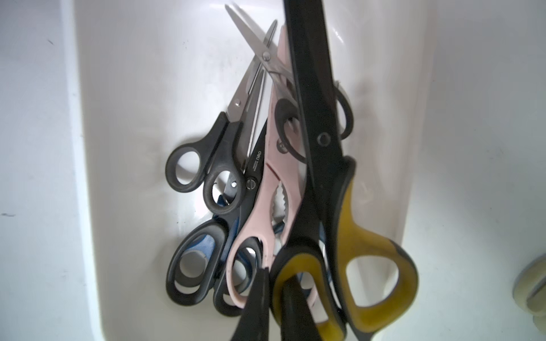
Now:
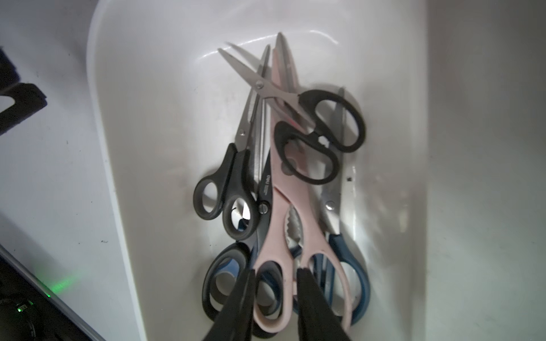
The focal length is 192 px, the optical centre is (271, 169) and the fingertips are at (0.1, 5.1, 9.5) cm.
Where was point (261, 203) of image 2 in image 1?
[249, 179]
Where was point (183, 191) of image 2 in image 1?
[154, 157]
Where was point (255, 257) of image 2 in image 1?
[233, 235]
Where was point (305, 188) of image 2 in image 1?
[297, 167]
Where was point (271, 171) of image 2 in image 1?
[265, 147]
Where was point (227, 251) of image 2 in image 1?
[205, 227]
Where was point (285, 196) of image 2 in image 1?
[275, 173]
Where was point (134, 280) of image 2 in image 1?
[93, 254]
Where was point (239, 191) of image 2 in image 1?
[228, 163]
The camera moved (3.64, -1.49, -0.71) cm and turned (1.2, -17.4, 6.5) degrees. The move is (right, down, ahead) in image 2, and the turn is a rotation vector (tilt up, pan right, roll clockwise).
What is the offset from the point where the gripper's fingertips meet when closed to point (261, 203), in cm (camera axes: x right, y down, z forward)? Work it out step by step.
Same point in image 1: (249, 179)
Lens distortion: small
Corrected for the turn = (249, 179) rotated by (-1.2, 17.4, -6.5) degrees = (309, 182)
Disparity in x = 309 - 261 = 48 px
Pixels from centre = 309 - 271 = 38 px
Depth = (focal length × move right - pixels from centre × move ahead) / disparity = (192 × 3.64 - 38 × (-0.71)) / 48 = (698.88 - (-26.98)) / 48 = 725.86 / 48 = 15.1 cm
Right of the camera ≈ -0.8 cm
Down from the camera ≈ 2.5 cm
From the fingertips = (right, down, depth) - fingertips = (-0.8, 2.5, 15.1) - (0.1, 5.1, 9.5) = (-0.9, -2.6, 5.6) cm
Between the fingers? no
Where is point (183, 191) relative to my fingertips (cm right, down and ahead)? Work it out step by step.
Same point in image 1: (154, 157)
Lens distortion: small
Corrected for the turn = (154, 157) rotated by (-1.2, 17.4, -6.5) degrees = (223, 171)
Disparity in x = 223 - 183 = 40 px
Pixels from centre = 223 - 271 = -48 px
Depth = (focal length × move right - pixels from centre × move ahead) / disparity = (192 × 3.64 - (-48) × (-0.71)) / 40 = (698.88 - 34.08) / 40 = 664.8 / 40 = 16.6 cm
Right of the camera = (x - centre x) × depth / focal length = (183 - 271) × 16.6 / 192 = -7.6 cm
Down from the camera = (y - centre y) × depth / focal length = (191 - 169) × 16.6 / 192 = 1.9 cm
From the fingertips = (right, down, depth) - fingertips = (-7.6, 1.9, 16.6) - (0.1, 5.1, 9.5) = (-7.7, -3.2, 7.1) cm
Between the fingers? no
